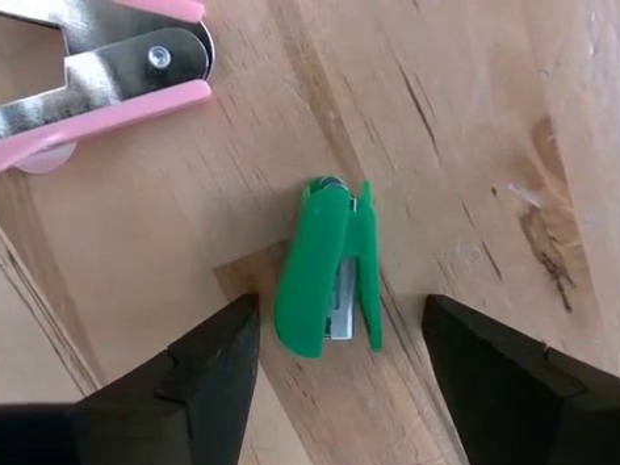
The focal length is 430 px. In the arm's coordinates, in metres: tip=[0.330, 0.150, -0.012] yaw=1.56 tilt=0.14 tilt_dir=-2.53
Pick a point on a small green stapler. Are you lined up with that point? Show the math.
Small green stapler: at (338, 273)
Going straight down, the gripper lands at: (351, 309)
Gap right in the image ≈ -0.003 m
Gap up in the image ≈ 0.015 m
Image right, in the arm's axes = (cos(yaw), sin(yaw)) = (cos(1.56), sin(1.56)) = (0.011, 1.000)
Image up, in the arm's axes = (-sin(yaw), cos(yaw)) = (-1.000, 0.011)
Move = gap right × image right + gap up × image up = -0.003 × (0.011, 1.000) + 0.015 × (-1.000, 0.011) = (-0.015, -0.003) m
Target = tip + move = (0.330, 0.150) + (-0.015, -0.003) = (0.315, 0.147) m
Distance to move = √((-0.015)² + (-0.003)²) = 0.015 m
Lined up (within 0.02 m)? 0.015 < 0.02, so yes
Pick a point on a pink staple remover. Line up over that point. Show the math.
Pink staple remover: at (71, 66)
Going straight down, the gripper lands at: (351, 309)
Gap right in the image ≈ -0.054 m
Gap up in the image ≈ 0.056 m
Image right, in the arm's axes = (cos(yaw), sin(yaw)) = (cos(1.56), sin(1.56)) = (0.011, 1.000)
Image up, in the arm's axes = (-sin(yaw), cos(yaw)) = (-1.000, 0.011)
Move = gap right × image right + gap up × image up = -0.054 × (0.011, 1.000) + 0.056 × (-1.000, 0.011) = (-0.057, -0.053) m
Target = tip + move = (0.330, 0.150) + (-0.057, -0.053) = (0.273, 0.097) m
Distance to move = √((-0.057)² + (-0.053)²) = 0.078 m
Already lined up (within 0.02 m)? 0.078 ≥ 0.02, so no
